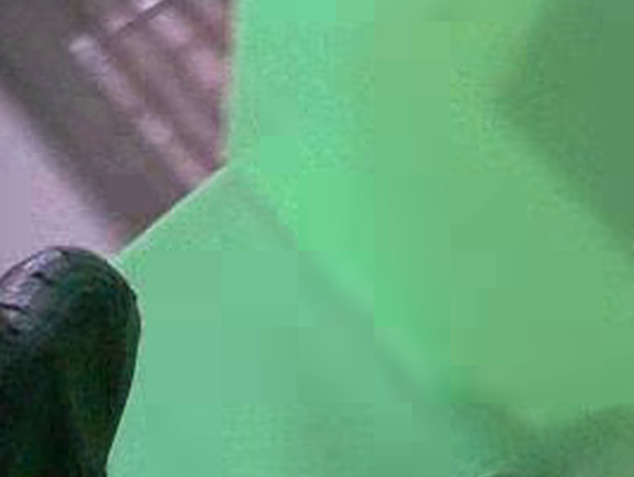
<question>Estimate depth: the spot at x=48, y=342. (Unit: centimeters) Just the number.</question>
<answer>8.2</answer>
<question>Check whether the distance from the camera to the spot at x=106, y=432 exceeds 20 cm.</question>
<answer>No</answer>
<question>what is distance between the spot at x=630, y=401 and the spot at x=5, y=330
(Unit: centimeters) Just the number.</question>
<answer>41.9</answer>
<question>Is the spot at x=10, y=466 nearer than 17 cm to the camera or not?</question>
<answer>Yes</answer>
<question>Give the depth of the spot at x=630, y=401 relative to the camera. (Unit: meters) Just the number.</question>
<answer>0.454</answer>
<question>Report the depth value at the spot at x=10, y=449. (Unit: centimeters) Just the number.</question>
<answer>7.3</answer>
